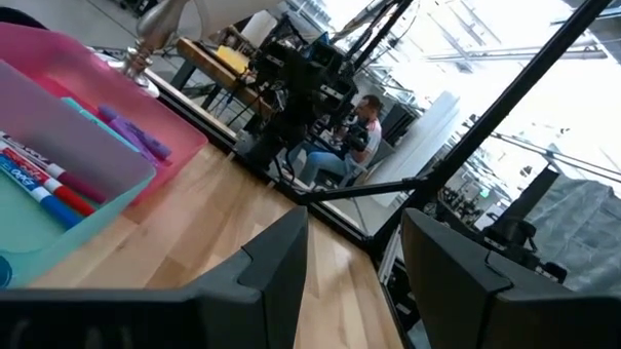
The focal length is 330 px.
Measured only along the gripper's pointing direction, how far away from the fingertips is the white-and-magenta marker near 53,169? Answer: Still 21.1 centimeters.
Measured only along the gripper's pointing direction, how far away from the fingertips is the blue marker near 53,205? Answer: Still 17.5 centimeters.
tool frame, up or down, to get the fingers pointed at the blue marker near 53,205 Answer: It's down in the gripper's frame.
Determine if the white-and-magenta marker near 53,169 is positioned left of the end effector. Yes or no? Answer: yes
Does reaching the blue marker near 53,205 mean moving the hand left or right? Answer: Left, as far as I can tell.
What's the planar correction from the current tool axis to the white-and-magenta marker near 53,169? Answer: Go 28.8 centimeters left and 6.0 centimeters down.
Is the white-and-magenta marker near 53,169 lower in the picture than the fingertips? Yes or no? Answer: No.
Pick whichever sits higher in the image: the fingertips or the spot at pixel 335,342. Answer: In the image, the fingertips appear higher than the spot at pixel 335,342.
